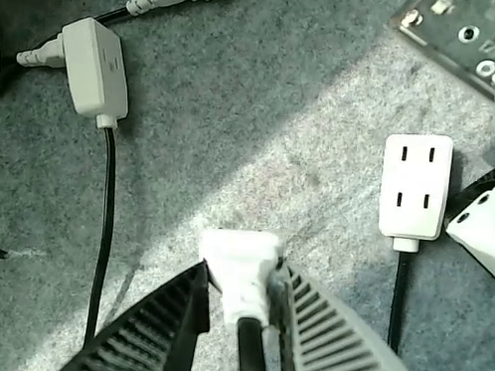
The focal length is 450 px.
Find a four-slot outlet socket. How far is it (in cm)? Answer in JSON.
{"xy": [414, 188], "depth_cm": 22.2}
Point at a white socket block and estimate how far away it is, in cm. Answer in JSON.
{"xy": [97, 69], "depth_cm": 23.2}
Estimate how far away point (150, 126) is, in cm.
25.7
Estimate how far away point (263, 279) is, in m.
0.12
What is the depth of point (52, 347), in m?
0.26
